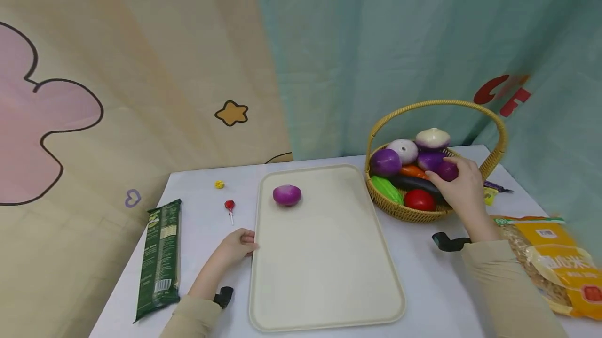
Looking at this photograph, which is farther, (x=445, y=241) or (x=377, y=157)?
(x=377, y=157)

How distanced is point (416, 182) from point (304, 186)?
0.960ft

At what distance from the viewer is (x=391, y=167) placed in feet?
1.724

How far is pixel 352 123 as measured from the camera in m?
0.607

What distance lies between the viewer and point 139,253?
53.2cm

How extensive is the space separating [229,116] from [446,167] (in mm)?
553

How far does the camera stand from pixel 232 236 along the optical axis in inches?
18.75

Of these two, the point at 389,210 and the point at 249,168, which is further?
the point at 249,168

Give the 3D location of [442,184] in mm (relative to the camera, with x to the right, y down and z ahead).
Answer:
(270, 33, 424)

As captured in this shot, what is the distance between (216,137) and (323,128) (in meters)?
0.310

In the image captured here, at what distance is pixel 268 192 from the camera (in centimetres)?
63.3

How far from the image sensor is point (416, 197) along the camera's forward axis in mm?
517

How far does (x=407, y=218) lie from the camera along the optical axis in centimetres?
49.6

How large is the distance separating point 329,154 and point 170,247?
1.688ft

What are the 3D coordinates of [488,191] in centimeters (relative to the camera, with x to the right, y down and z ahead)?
(46.3, 6.1, 54.5)

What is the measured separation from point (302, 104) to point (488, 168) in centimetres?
44.0

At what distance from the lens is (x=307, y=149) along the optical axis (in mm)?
687

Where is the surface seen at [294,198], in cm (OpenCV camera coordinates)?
(-2.2, 8.4, 56.8)

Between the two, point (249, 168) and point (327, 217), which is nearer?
point (327, 217)

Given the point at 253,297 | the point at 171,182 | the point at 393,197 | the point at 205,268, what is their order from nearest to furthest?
1. the point at 205,268
2. the point at 253,297
3. the point at 393,197
4. the point at 171,182

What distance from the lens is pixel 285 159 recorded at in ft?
2.371

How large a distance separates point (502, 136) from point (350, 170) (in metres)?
0.352

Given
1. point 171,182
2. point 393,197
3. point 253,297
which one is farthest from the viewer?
point 171,182
